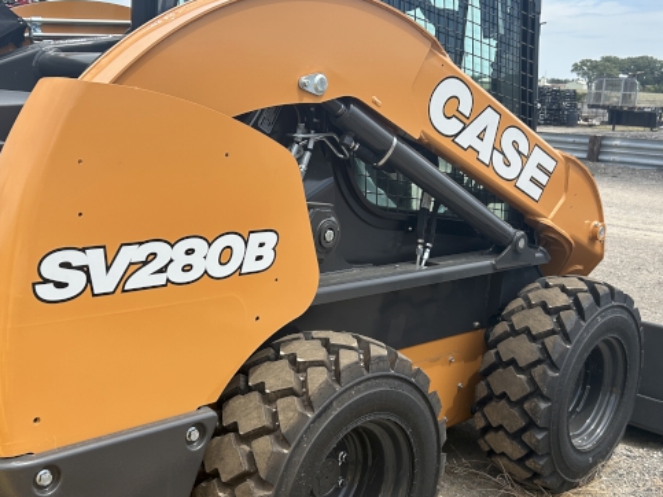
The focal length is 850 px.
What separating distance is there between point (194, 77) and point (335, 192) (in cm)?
93

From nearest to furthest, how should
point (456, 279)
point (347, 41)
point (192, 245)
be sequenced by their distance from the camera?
1. point (192, 245)
2. point (347, 41)
3. point (456, 279)

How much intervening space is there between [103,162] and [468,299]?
2.13m

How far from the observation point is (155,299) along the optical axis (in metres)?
2.19

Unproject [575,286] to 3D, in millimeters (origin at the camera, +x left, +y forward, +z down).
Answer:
(-1077, 3848, 170)

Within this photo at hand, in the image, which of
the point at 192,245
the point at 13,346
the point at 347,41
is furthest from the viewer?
the point at 347,41

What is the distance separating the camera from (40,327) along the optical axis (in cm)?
196

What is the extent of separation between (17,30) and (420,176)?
1.68 metres

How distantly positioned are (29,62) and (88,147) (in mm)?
1457

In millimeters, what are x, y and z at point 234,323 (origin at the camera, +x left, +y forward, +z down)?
(283, 2431, 217)

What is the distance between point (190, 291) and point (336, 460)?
1.00 metres

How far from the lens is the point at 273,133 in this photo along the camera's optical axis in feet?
9.49

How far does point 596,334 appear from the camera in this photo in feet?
12.5

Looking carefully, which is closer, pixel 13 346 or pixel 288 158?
pixel 13 346

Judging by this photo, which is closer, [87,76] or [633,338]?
[87,76]

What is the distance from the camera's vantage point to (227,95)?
2.46 meters

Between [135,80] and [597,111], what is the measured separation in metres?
37.6

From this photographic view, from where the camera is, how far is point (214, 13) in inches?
94.8

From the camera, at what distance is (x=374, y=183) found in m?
3.32

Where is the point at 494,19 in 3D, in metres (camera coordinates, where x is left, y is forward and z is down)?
(-0.74, 3.96, -1.04)

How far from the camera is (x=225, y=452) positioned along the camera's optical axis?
2467 millimetres

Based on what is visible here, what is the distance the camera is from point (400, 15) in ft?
9.86

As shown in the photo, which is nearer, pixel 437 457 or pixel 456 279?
pixel 437 457
